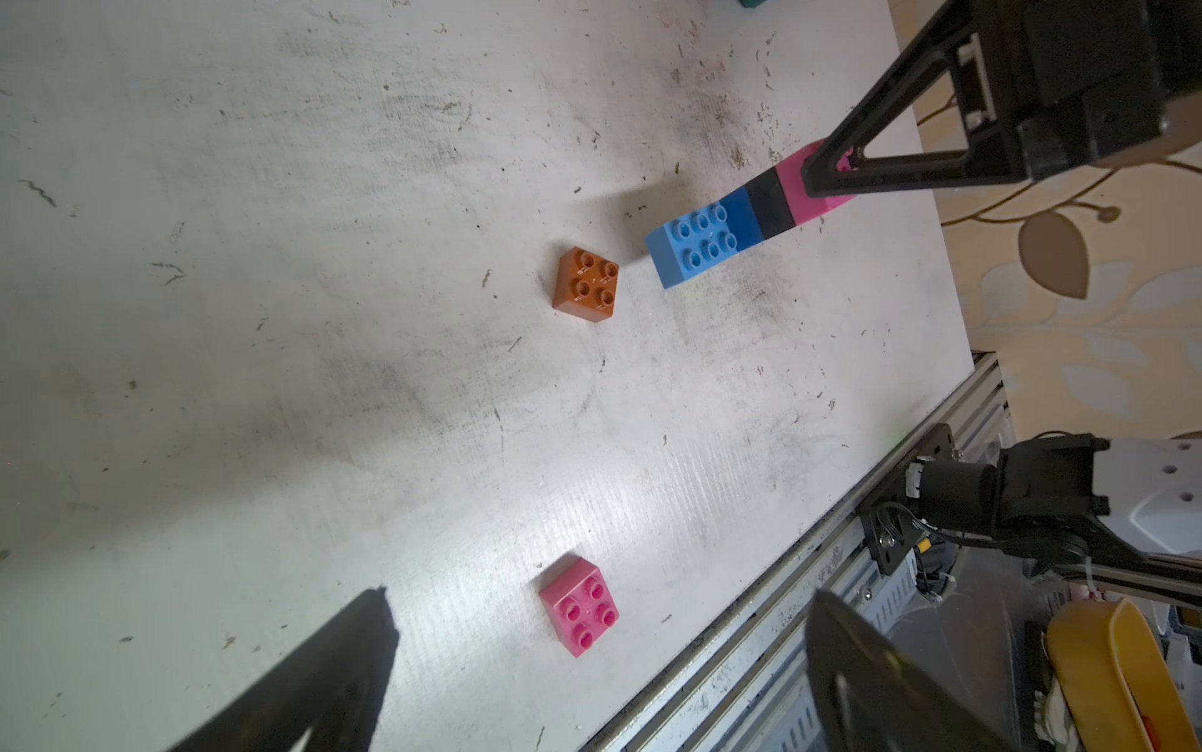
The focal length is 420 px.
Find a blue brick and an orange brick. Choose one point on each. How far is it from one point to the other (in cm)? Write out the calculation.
Blue brick: pixel (695, 241), depth ~ 24.9 cm
Orange brick: pixel (586, 286), depth ~ 23.8 cm
Gap across the image ~ 7.0 cm
Depth gap = 24.9 - 23.8 = 1.1 cm
Straight-line distance = sqrt(gap across the image**2 + depth gap**2) = sqrt(7.0**2 + 1.1**2) = 7.1 cm
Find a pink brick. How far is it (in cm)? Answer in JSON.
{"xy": [578, 601], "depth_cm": 22.4}
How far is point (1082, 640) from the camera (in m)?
0.515
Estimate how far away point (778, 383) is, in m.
0.352
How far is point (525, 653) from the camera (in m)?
0.227
